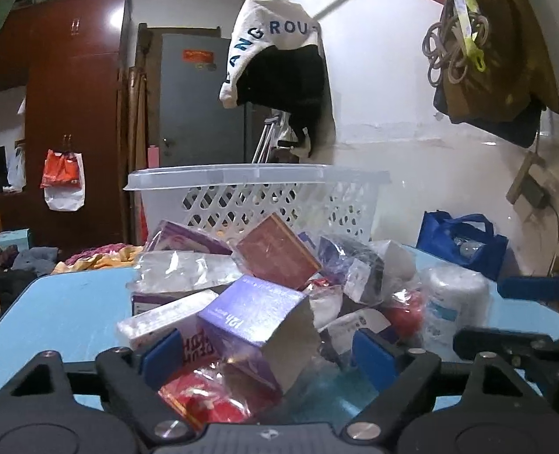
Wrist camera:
point (202, 174)/point (0, 311) closer to camera: Point (202, 174).
estimated depth of the basket at (258, 202): 0.3 m.
point (184, 161) depth estimate: 2.7 m.
distance the basket at (258, 202) to point (270, 59): 1.3 m.
depth of point (270, 59): 1.4 m.
point (191, 134) depth value: 2.7 m.
farther one between point (251, 8) and point (110, 222): Point (110, 222).
point (184, 161) to point (202, 174) dist: 2.6 m.
